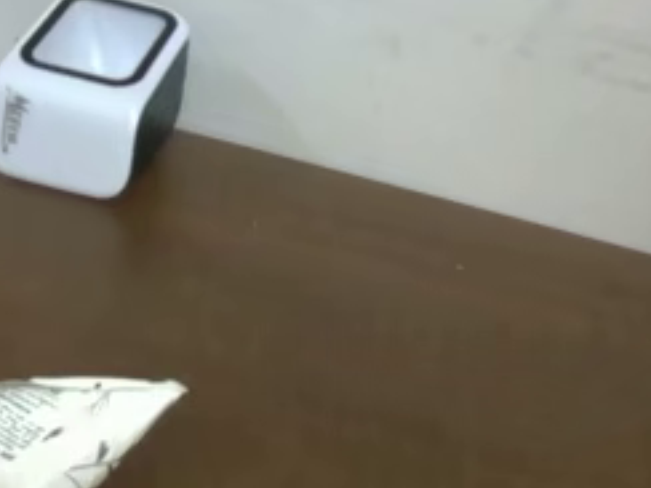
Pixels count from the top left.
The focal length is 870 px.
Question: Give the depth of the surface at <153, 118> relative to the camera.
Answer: 559 millimetres

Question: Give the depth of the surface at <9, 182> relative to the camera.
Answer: 533 millimetres

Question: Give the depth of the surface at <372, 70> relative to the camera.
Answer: 609 millimetres

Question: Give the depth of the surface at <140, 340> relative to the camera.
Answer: 419 millimetres

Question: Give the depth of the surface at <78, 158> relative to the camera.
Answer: 523 millimetres

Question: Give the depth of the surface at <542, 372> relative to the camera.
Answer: 455 millimetres

